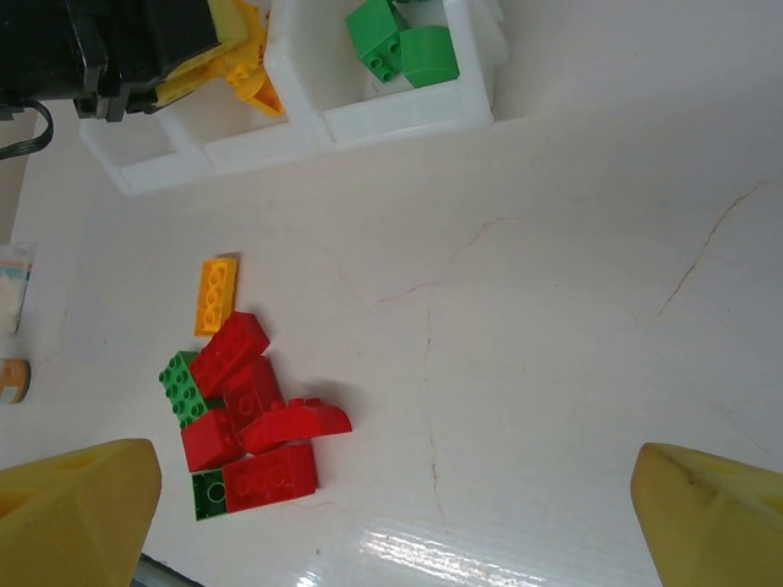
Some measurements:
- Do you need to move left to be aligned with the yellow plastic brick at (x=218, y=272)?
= yes
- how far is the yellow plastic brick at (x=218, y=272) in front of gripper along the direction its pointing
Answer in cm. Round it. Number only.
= 28
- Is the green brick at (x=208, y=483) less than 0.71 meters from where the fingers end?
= yes
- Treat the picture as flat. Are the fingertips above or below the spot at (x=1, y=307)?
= below
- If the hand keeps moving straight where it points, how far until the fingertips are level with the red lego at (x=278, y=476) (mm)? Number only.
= 149
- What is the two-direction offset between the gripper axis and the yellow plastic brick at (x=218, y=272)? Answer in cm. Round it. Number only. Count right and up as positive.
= (-14, -8)
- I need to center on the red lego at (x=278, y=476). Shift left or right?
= left
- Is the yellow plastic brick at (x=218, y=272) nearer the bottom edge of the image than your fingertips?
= no
